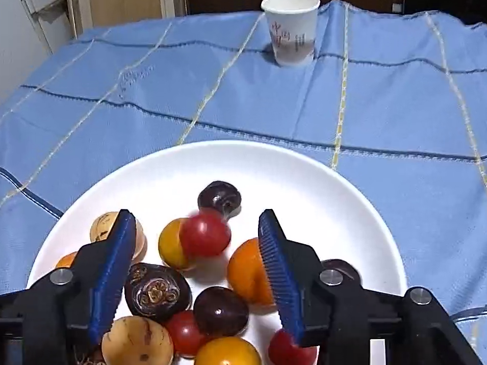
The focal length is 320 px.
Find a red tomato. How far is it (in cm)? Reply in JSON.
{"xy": [203, 233], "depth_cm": 17.0}
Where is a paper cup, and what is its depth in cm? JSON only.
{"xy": [291, 15], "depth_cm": 33.4}
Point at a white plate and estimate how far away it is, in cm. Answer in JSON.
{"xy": [319, 210], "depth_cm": 21.4}
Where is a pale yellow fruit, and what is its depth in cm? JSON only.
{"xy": [138, 348], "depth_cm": 13.7}
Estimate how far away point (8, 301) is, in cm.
6.6
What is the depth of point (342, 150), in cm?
27.4
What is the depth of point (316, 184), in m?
0.220
